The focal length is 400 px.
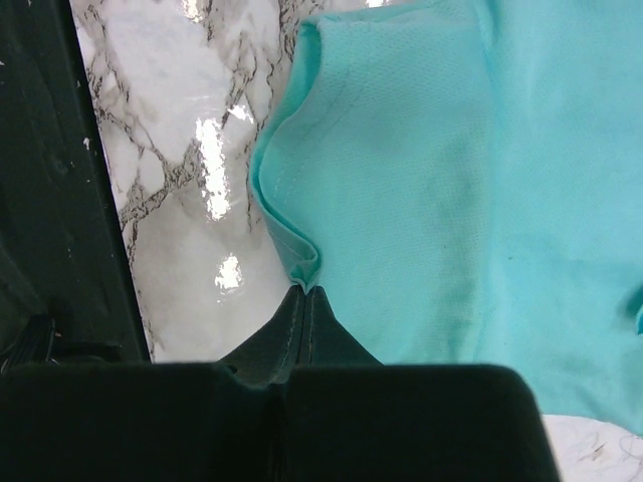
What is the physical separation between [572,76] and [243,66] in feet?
0.408

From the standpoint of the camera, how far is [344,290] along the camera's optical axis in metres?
0.177

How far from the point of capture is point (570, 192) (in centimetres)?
16.6

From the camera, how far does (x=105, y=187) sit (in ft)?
0.522

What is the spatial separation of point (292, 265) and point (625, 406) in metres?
0.199

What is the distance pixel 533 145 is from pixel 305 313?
11.6 centimetres

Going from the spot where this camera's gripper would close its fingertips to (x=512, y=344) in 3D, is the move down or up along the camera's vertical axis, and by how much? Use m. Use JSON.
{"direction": "down", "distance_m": 0.032}

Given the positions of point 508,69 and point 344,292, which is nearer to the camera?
point 508,69

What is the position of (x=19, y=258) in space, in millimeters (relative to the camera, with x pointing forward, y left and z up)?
(169, 132, -7)

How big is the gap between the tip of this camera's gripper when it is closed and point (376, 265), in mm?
40

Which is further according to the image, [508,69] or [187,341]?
[187,341]

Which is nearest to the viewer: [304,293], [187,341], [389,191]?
[304,293]

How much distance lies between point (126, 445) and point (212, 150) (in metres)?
0.139

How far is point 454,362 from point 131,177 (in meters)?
0.174

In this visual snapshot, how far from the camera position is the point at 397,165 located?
0.510 feet

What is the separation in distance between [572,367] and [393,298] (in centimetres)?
11.0

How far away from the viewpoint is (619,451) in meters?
0.242

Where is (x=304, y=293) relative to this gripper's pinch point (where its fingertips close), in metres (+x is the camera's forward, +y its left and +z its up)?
(-0.014, 0.001, 0.002)

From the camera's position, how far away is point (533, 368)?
20.4 cm

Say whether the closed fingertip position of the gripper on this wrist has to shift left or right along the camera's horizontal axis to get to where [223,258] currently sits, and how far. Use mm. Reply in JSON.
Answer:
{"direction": "left", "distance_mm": 39}

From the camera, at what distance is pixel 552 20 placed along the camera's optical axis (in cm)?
14.0

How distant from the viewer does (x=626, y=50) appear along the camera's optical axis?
0.482ft

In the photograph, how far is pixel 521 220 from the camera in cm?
16.9

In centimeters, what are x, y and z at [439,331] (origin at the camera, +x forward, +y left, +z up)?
(18.8, -5.5, -4.2)

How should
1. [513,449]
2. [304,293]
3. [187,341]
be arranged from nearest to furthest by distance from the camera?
[513,449] → [304,293] → [187,341]

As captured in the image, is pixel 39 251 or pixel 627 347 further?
pixel 627 347

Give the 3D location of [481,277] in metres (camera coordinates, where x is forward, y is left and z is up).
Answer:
(0.176, -0.070, -0.015)
